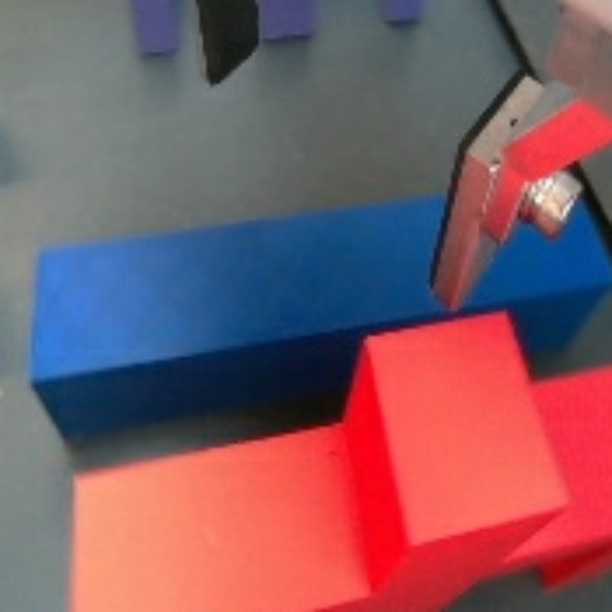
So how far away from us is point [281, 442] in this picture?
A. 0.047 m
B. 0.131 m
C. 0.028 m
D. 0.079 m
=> B
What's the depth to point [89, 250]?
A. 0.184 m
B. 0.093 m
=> A
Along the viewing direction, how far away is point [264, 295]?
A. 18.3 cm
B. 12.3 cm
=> A
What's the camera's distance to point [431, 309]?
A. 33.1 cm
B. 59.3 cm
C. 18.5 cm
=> C
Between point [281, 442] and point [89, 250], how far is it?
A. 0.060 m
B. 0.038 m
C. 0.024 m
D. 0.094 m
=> D
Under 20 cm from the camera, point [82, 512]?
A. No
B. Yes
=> B
